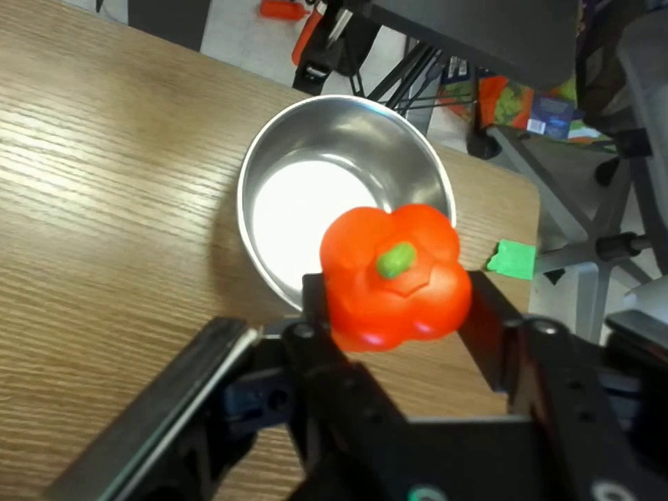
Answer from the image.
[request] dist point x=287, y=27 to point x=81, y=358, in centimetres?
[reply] 101.7 centimetres
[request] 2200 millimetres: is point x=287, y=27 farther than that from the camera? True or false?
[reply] false
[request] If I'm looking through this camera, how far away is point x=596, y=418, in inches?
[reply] 3.5 inches
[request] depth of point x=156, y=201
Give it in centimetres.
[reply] 27.8 centimetres
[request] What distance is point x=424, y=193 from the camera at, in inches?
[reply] 11.8 inches
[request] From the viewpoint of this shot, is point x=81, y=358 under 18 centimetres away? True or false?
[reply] false
